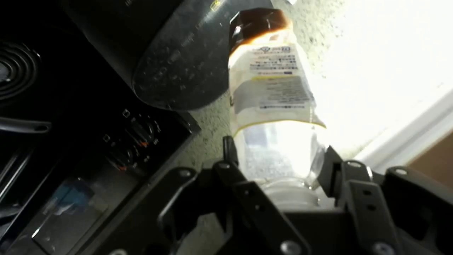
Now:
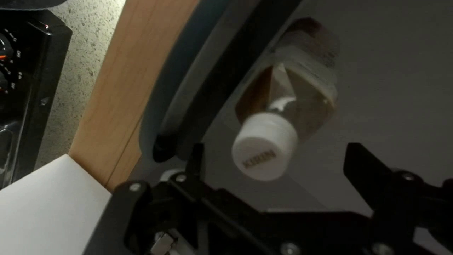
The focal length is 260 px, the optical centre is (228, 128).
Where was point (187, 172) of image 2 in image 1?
on the gripper
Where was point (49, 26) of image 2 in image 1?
[190, 125]
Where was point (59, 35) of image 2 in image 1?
[194, 133]
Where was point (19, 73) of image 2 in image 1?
[147, 156]
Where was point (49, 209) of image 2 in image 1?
out of view
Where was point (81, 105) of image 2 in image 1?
hidden
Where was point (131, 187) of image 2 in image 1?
on the gripper
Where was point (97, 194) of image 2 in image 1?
out of view
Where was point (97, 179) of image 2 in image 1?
out of view
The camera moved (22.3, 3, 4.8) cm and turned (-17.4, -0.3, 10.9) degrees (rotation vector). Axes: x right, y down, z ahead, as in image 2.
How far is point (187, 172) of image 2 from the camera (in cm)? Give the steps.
In image 1: it moves with the camera, so can't triangulate
Estimated depth ≈ 12.2 cm
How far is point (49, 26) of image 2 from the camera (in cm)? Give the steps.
In image 1: (190, 125)
Lens distortion: small
Without the rotation = (190, 125) rotated by (17.4, 0.3, -10.9) degrees = (182, 51)
Shift in x = 182 - 49 = 133 px
Pixels from centre = 182 - 228 = -46 px
Depth = (focal length × move right - pixels from centre × move ahead) / shift = (260 × 22.3 - (-46) × 4.8) / 133 = (5798 - (-220.8)) / 133 = 6018.8 / 133 = 45.3 cm
